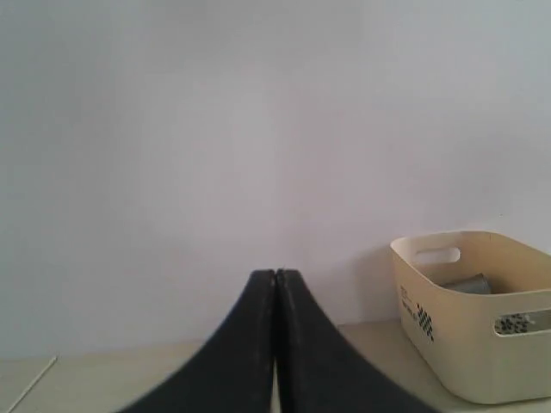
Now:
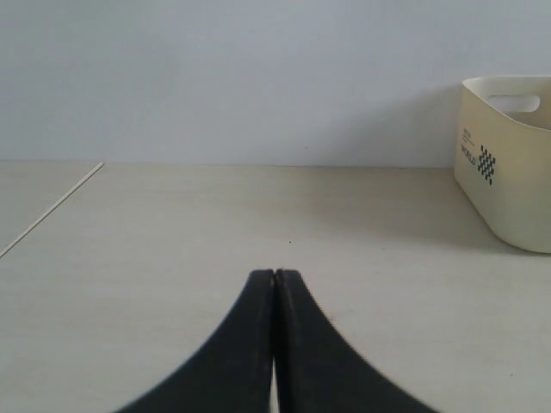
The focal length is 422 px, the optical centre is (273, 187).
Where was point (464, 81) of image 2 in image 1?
[392, 243]
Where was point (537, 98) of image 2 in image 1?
[457, 249]
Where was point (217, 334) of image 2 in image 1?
on the gripper
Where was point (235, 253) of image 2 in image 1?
out of view
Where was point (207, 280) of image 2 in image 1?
out of view
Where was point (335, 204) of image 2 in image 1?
hidden
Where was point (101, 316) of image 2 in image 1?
out of view
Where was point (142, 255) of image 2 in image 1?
out of view
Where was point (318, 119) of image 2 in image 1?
hidden
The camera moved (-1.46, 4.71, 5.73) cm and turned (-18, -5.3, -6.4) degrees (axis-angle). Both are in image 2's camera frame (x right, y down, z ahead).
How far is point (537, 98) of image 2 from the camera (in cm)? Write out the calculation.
Same point in image 1: (457, 249)
Lens distortion: small
With the camera's turn undone = (457, 249) rotated by (18, 5.3, 6.4) degrees = (504, 139)
Parallax in y = 139 - 98 = 41 px
Pixels from centre = 139 - 187 = -48 px
Depth = (focal length * move down - pixels from centre * move ahead) / parallax = (422 * 4.71 - (-48) * 5.73) / 41 = (1987.62 - (-275.04)) / 41 = 2262.66 / 41 = 55.2 cm
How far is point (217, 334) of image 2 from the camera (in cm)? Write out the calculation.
Same point in image 1: it moves with the camera, so can't triangulate
Depth by eye: about 8.2 cm
